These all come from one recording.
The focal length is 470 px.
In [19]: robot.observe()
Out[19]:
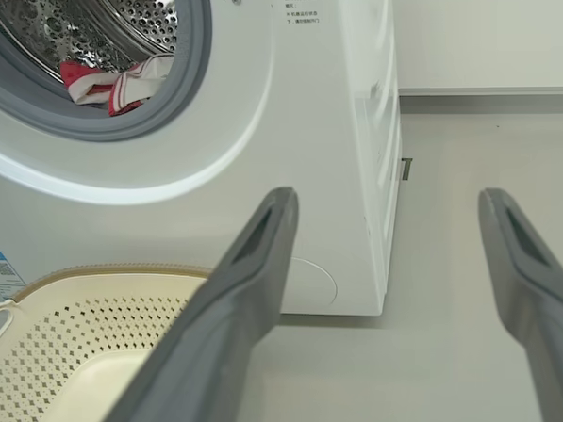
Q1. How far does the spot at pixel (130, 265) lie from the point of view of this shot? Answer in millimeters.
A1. 611 mm

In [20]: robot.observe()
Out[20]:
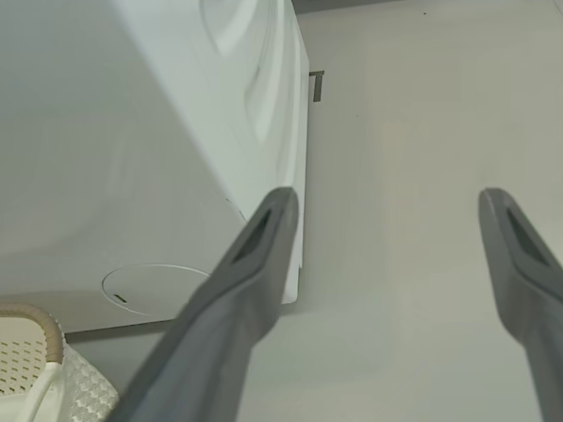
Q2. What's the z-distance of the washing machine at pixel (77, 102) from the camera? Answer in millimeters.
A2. 289 mm

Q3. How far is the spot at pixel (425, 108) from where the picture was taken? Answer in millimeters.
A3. 656 mm

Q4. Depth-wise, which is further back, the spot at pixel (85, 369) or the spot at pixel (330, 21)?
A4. The spot at pixel (330, 21)

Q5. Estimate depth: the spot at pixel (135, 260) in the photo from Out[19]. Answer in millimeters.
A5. 638 mm

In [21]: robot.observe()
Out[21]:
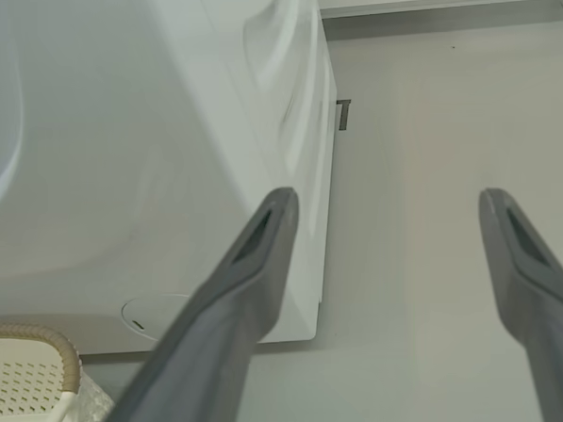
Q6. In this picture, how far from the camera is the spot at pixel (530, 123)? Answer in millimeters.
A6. 636 mm

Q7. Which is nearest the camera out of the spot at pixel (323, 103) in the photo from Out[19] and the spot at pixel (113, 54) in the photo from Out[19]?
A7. The spot at pixel (323, 103) in the photo from Out[19]

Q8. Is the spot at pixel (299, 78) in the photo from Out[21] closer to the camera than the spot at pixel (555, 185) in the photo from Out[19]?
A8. Yes

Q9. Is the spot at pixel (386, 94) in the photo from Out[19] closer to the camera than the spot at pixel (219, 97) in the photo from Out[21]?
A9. No

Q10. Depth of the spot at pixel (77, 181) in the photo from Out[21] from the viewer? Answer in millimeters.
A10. 317 mm

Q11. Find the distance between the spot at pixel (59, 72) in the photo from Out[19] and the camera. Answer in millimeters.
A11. 625 mm

